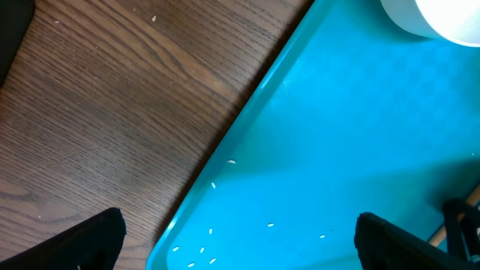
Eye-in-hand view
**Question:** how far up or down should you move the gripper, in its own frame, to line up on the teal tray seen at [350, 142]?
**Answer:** 2.5 cm down

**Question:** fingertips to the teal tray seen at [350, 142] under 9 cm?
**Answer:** no

